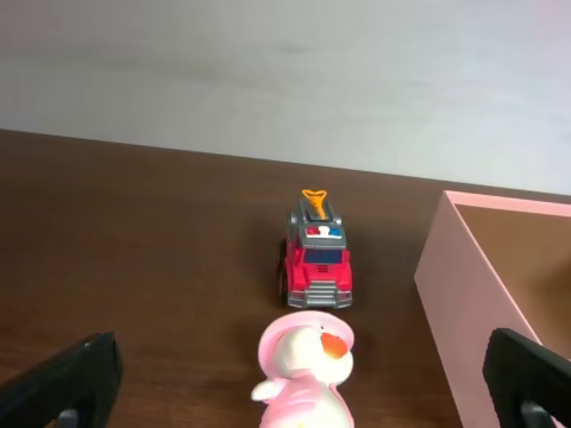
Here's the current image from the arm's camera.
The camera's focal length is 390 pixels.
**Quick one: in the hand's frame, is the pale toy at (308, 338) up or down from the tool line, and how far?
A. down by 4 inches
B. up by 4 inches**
A

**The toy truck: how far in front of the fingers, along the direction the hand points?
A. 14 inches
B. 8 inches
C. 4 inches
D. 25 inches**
B

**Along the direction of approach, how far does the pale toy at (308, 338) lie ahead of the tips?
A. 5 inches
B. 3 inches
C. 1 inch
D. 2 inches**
A

